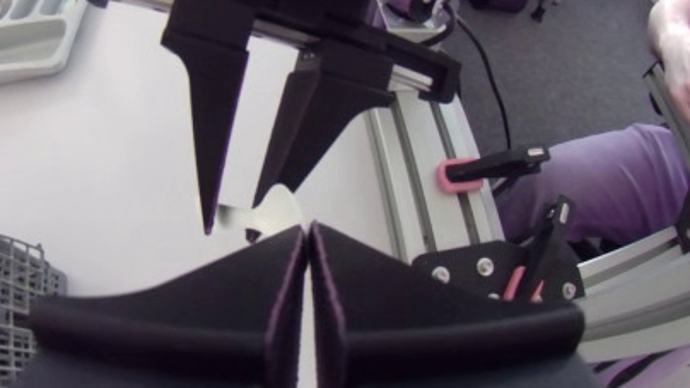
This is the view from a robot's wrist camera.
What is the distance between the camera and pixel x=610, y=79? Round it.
Pixel x=610, y=79 sits about 160 centimeters away.
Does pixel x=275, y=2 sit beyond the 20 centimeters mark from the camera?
No
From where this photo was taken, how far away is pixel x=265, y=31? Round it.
It's about 14 centimeters away.
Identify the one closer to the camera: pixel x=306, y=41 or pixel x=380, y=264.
Pixel x=380, y=264.
